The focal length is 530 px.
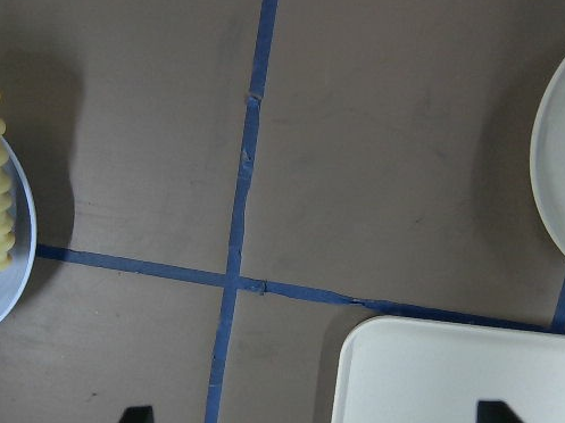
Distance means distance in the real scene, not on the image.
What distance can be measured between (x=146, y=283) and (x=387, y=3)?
25.5 centimetres

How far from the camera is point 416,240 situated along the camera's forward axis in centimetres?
37.2

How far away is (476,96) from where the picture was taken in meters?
0.353

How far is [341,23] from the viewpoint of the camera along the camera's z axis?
1.145ft

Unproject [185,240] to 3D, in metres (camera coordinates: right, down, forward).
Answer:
(-0.070, 0.021, 0.380)

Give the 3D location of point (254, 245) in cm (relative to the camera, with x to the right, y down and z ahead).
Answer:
(-2.0, 2.4, 37.8)

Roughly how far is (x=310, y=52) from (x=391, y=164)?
92 mm

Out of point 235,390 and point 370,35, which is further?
point 235,390

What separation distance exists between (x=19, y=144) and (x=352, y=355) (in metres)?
0.283

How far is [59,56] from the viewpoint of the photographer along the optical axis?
361 mm

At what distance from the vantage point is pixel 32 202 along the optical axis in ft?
1.167

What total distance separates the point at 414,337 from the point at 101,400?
0.243 metres

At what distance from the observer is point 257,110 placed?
1.185 ft

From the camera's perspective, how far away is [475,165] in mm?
361

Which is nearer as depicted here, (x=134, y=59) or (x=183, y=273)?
(x=134, y=59)

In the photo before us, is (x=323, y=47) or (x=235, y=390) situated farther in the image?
(x=235, y=390)

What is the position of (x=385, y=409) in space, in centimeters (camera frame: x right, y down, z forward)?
(7.7, 14.8, 39.2)

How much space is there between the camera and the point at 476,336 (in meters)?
0.379

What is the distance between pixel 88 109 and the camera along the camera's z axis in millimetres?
367

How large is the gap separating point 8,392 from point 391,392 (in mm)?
297

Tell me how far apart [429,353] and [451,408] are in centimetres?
4.8
